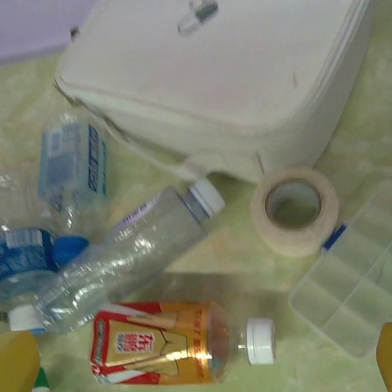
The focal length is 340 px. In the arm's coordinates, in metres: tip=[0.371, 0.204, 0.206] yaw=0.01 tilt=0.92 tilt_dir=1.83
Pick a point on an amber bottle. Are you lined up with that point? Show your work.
Amber bottle: pixel (171, 346)
Where the gripper would land if lowered straight down: (287, 360)
Gap right in the picture: about -0.069 m
Gap up in the picture: about 0.011 m
Picture right, in the arm's axes = (cos(yaw), sin(yaw)) = (cos(0.01), sin(0.01)) = (1.000, 0.010)
Picture up, in the arm's axes = (-sin(yaw), cos(yaw)) = (-0.010, 1.000)
Move = gap right * picture right + gap up * picture up = -0.069 * (1.000, 0.010) + 0.011 * (-0.010, 1.000) = (-0.069, 0.010) m
New position = tip + move = (0.371, 0.204) + (-0.069, 0.010) = (0.302, 0.214) m
Distance to move = sqrt((-0.069)^2 + 0.010^2) = 0.070 m
Lined up (within 0.02 m)? 0.070 >= 0.02, so no
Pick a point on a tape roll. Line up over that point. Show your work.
Tape roll: pixel (296, 210)
Where the gripper would land if lowered straight down: (287, 360)
Gap right in the picture: about 0.023 m
Gap up in the picture: about 0.117 m
Picture right, in the arm's axes = (cos(yaw), sin(yaw)) = (cos(0.01), sin(0.01)) = (1.000, 0.010)
Picture up, in the arm's axes = (-sin(yaw), cos(yaw)) = (-0.010, 1.000)
Move = gap right * picture right + gap up * picture up = 0.023 * (1.000, 0.010) + 0.117 * (-0.010, 1.000) = (0.022, 0.117) m
New position = tip + move = (0.371, 0.204) + (0.022, 0.117) = (0.393, 0.321) m
Distance to move = sqrt(0.022^2 + 0.117^2) = 0.119 m
Lined up before the move (within 0.02 m)? 0.119 >= 0.02, so no
